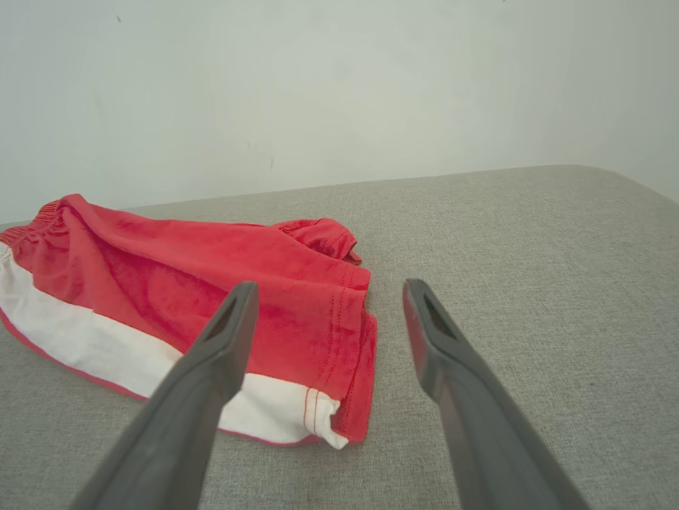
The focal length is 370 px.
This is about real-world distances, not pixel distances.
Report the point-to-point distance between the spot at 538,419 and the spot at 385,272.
Around 14.5 cm.
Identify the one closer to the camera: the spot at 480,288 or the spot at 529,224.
Going with the spot at 480,288.
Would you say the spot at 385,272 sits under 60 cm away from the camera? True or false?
True.
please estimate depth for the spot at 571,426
About 17.3 cm.
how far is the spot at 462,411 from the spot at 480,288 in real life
Around 20.7 cm, point to point.
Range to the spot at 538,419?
Depth: 17.9 cm.
